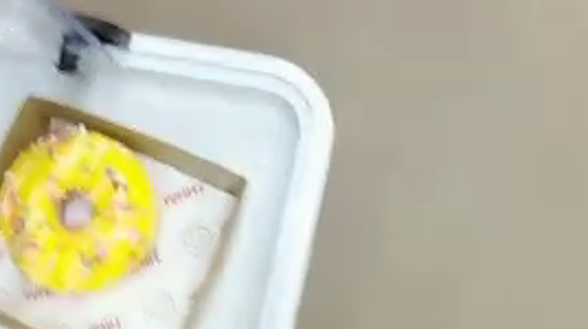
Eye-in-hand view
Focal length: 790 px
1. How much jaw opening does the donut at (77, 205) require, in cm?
About 9.0 cm.
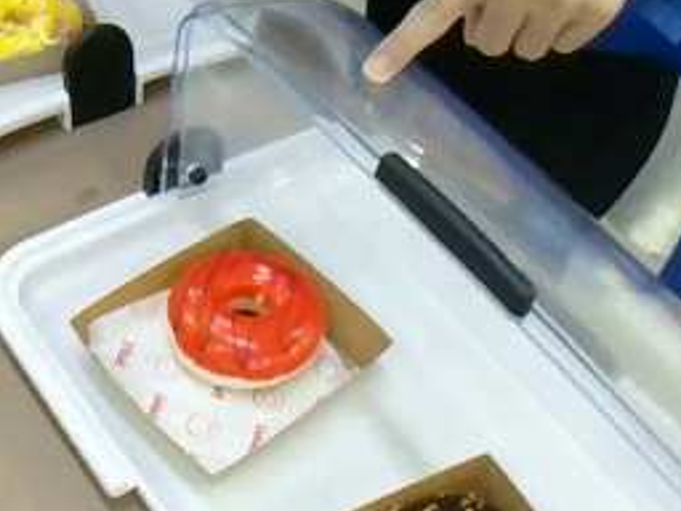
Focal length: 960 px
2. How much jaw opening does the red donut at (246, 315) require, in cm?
About 9.0 cm.
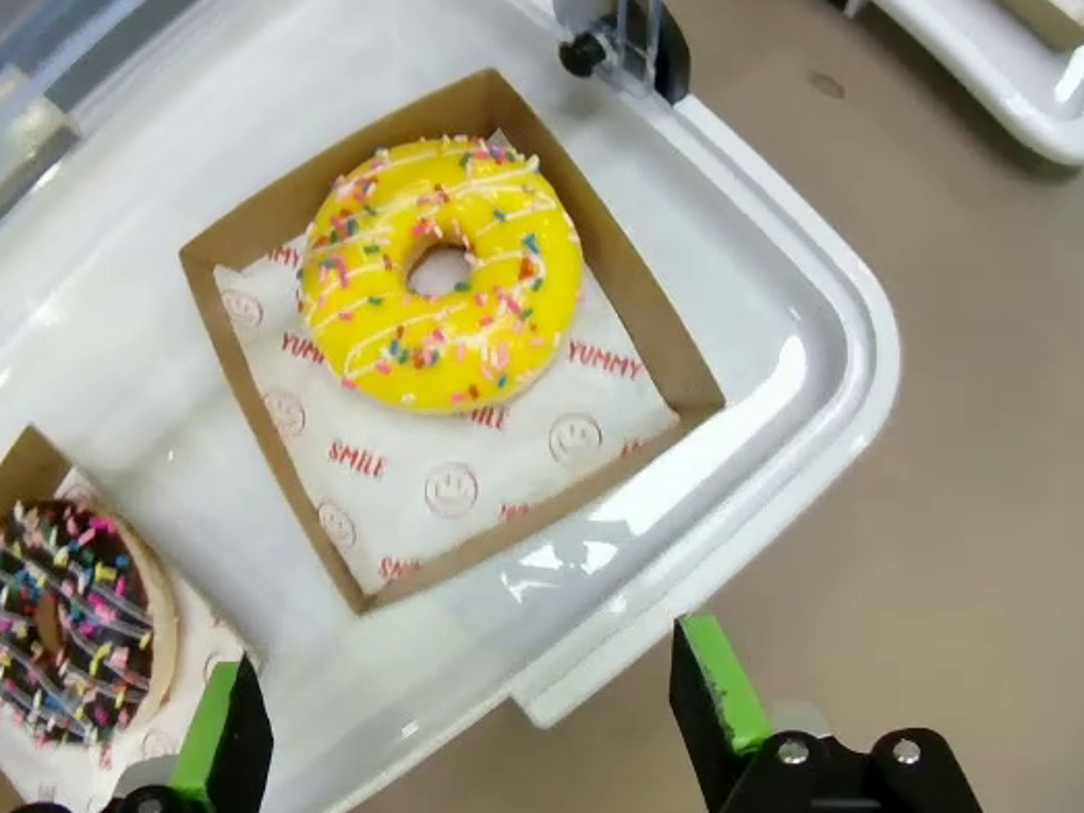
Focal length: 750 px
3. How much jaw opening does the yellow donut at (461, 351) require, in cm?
About 9.0 cm.
